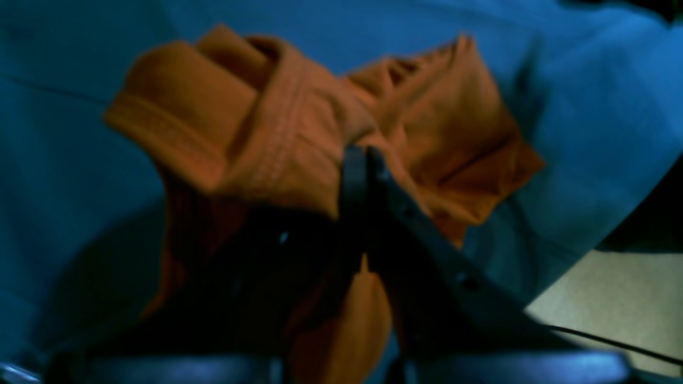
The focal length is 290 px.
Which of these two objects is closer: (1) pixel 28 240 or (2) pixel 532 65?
(1) pixel 28 240

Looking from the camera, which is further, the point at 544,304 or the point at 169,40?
the point at 544,304

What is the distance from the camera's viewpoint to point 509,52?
27.4cm

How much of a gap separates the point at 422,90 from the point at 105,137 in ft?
0.72

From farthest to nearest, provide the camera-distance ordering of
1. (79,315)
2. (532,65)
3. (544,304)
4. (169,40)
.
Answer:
(544,304), (532,65), (169,40), (79,315)

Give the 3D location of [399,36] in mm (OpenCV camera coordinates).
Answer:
(47, -141, 256)

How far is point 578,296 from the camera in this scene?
43.63 inches

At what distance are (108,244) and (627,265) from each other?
165.0 centimetres

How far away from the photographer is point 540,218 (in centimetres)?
25.2

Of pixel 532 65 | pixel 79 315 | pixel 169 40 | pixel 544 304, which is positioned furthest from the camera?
pixel 544 304

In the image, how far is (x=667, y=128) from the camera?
0.975 feet

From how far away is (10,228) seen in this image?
7.12 inches

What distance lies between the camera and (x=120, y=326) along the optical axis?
0.601 feet

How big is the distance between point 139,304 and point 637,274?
1.67 meters

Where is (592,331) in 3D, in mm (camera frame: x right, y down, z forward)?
(941, 524, 1096)

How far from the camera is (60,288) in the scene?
18.1cm

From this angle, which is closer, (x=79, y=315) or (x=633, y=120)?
(x=79, y=315)

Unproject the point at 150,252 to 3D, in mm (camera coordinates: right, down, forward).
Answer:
(-132, 38, 193)

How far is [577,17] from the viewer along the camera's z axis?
297mm

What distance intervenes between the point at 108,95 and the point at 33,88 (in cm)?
4.8

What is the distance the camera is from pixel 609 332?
110.8 cm

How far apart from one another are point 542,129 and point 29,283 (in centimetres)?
40.8

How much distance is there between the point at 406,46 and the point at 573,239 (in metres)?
0.23
